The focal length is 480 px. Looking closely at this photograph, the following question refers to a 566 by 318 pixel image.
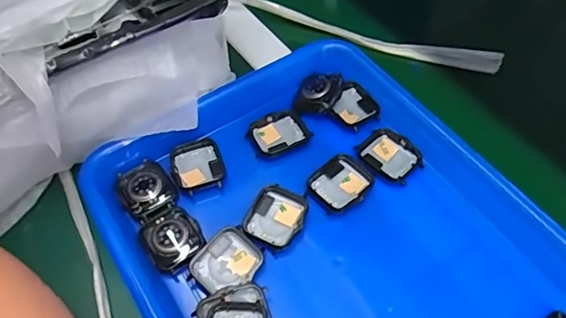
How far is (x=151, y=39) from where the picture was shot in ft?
1.042

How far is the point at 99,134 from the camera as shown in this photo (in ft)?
1.193

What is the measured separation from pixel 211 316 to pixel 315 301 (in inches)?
2.70

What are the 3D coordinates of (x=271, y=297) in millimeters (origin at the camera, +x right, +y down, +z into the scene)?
(-8, 91, 320)

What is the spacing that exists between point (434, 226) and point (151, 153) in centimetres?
22.0

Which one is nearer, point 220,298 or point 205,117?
point 220,298

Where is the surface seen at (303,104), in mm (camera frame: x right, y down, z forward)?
(17, -45, 398)

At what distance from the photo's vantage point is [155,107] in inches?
14.67

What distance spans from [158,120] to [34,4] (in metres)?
0.129

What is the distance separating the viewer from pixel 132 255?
0.332m

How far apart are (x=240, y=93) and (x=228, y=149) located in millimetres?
47

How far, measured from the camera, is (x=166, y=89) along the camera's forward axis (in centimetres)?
36.8

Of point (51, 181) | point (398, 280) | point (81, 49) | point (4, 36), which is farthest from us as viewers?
point (51, 181)

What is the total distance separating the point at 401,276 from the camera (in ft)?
1.087

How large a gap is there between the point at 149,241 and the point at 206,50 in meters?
0.154

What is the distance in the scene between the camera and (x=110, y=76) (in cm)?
30.3

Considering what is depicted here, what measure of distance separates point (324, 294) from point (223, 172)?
0.117 metres

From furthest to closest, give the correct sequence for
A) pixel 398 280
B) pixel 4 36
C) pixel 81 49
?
1. pixel 398 280
2. pixel 81 49
3. pixel 4 36

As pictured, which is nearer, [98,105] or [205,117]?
[98,105]

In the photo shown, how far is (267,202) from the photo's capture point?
0.353m

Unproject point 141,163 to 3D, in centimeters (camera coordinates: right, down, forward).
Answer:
(-10.9, 0.4, 37.5)

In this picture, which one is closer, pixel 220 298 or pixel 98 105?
pixel 220 298

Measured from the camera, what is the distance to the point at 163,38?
32.4 cm
